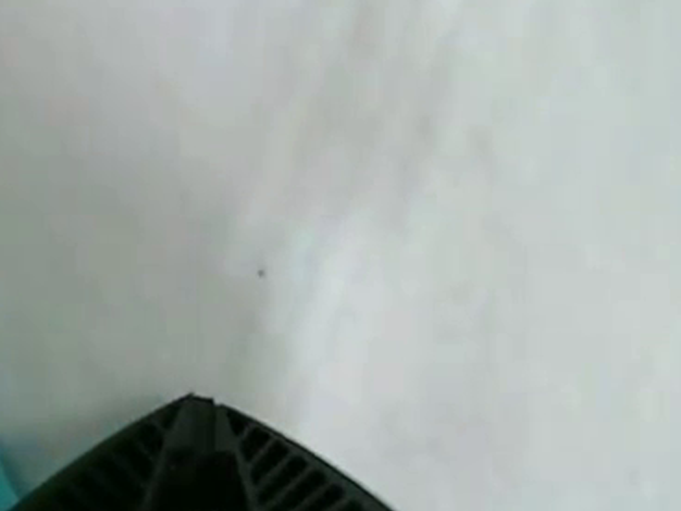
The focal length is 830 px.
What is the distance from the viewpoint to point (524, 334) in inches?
5.13

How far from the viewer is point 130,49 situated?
0.423 ft

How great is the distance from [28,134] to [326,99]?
1.86 inches

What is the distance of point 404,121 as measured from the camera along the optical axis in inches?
5.08

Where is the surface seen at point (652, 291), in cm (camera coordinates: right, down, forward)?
(4.6, 0.6, 13.0)

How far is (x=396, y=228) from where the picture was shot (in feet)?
0.42

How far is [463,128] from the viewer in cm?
12.9

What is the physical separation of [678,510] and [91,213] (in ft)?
0.33

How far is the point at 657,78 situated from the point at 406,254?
44 mm

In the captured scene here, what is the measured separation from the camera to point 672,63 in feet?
0.42

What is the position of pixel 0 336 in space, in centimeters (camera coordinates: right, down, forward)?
(-5.5, 1.3, 13.0)

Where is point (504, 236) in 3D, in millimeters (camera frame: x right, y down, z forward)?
(24, -3, 130)

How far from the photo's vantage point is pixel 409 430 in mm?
131

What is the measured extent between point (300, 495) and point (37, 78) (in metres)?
0.08

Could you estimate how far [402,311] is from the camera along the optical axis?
130 mm

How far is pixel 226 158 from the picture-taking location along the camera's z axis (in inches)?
5.09

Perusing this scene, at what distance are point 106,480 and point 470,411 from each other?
57 mm

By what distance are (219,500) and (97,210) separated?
0.161ft
